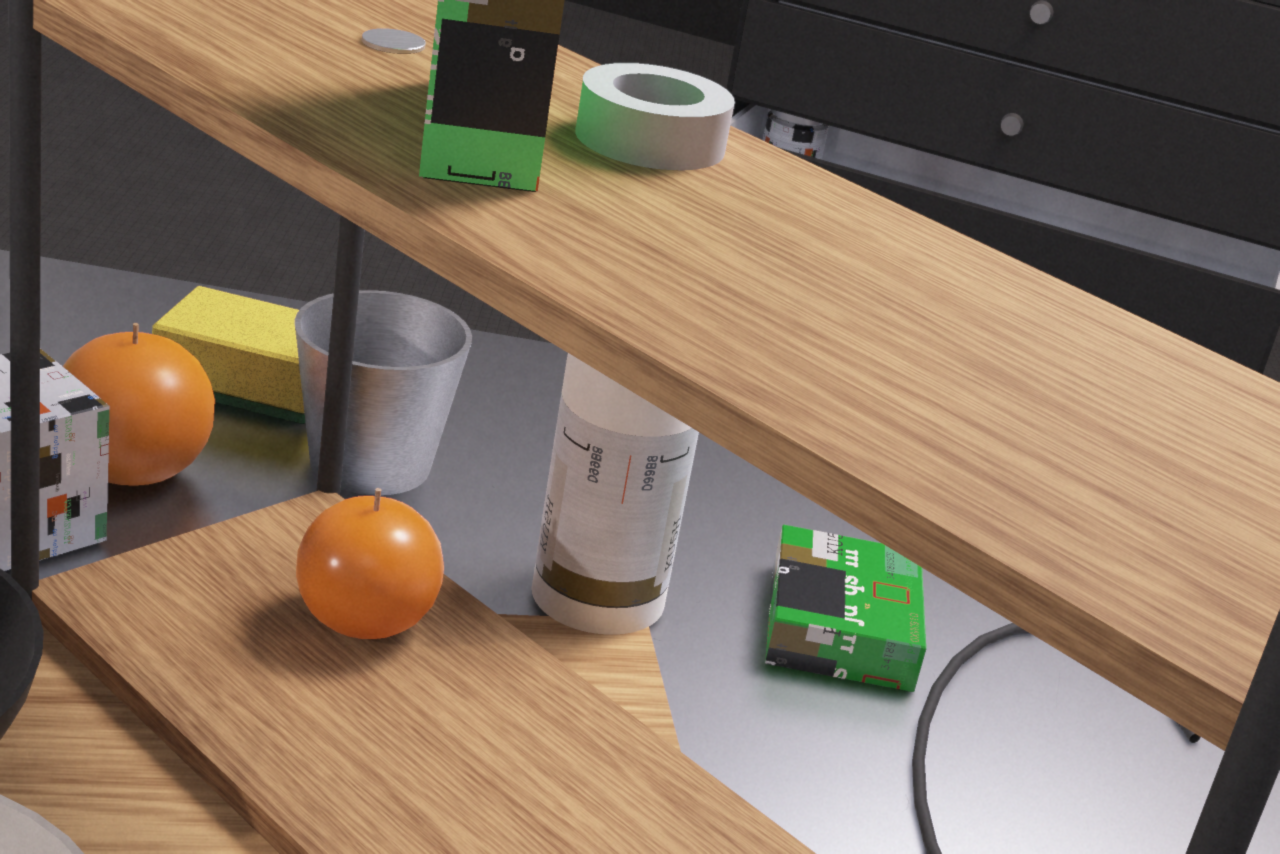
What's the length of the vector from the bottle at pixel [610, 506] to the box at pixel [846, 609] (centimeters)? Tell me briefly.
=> Just about 12.7 cm.
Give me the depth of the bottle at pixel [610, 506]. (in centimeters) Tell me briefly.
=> 83.0 cm.
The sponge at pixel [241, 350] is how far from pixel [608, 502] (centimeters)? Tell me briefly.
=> Around 26.0 cm, point to point.
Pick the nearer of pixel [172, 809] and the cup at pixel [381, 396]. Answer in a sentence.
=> I'd say pixel [172, 809].
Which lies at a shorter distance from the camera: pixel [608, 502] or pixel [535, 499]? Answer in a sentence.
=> Pixel [608, 502] is closer.
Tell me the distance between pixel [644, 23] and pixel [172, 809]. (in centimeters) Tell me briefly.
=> Around 364.2 cm.
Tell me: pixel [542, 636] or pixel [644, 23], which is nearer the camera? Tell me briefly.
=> Looks like pixel [542, 636].
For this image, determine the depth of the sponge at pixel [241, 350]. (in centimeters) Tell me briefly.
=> About 98.1 cm from the camera.
